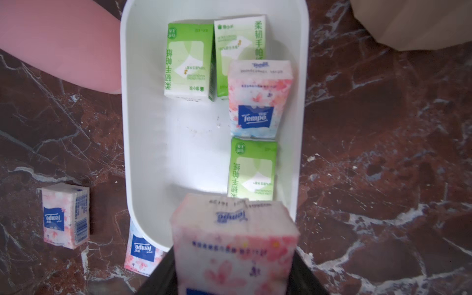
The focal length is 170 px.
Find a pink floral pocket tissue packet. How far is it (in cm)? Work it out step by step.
Location: (234, 245)
Edges: (173, 244), (296, 244)
Size in the image = 296 - 173 = 123 px
Actual size ≈ 4.8 cm
Distance from the camera = focal length × actual size / size in the image = 170 × 4.8 / 123 = 6.6 cm
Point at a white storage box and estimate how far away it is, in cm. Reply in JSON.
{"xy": [178, 142], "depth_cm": 21.9}
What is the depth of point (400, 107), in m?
0.191
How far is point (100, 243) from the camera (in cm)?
25.2
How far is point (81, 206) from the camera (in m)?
0.228
